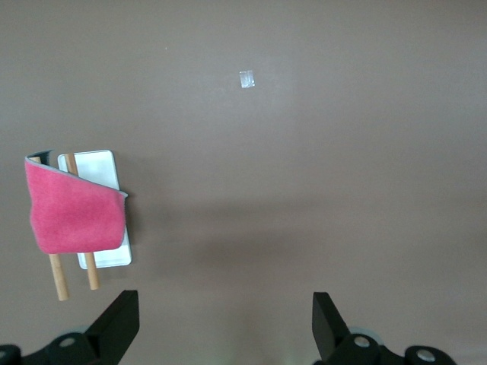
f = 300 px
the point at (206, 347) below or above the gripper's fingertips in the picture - below
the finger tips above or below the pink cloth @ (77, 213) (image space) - below
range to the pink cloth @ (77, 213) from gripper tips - 16.2 in
